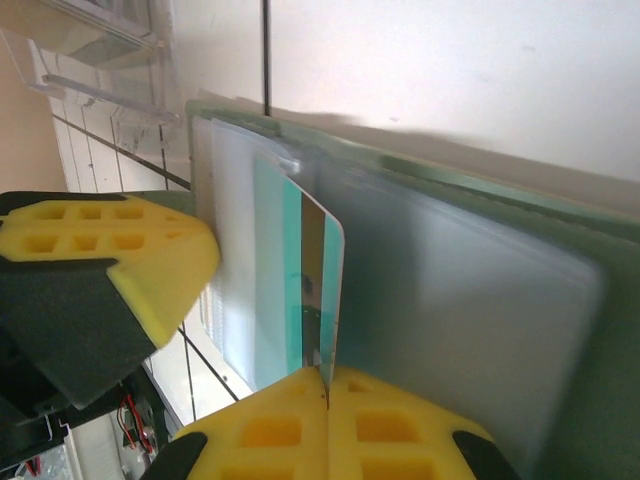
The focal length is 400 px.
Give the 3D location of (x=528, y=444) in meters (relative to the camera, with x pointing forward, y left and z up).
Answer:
(0.066, -0.035, -0.034)

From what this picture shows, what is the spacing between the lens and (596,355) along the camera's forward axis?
0.189 feet

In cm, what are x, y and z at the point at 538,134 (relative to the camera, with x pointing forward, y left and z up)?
(6.1, -3.4, 1.7)

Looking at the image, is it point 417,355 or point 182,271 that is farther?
point 182,271

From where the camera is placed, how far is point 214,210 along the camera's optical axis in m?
0.14

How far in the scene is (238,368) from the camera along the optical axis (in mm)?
144

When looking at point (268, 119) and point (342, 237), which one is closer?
point (342, 237)

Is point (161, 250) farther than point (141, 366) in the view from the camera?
No

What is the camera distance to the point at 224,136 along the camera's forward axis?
0.12 metres

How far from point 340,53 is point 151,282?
0.274 feet

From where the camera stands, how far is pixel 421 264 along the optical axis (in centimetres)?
7.5

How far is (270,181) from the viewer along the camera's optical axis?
10.2 cm

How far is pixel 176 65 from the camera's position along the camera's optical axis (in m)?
0.16

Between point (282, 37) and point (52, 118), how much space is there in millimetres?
521

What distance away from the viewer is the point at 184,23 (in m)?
0.15

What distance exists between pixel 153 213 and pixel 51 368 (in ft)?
0.19

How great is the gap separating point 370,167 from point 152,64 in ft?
0.47

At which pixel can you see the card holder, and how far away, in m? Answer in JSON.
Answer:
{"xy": [420, 169], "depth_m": 0.078}
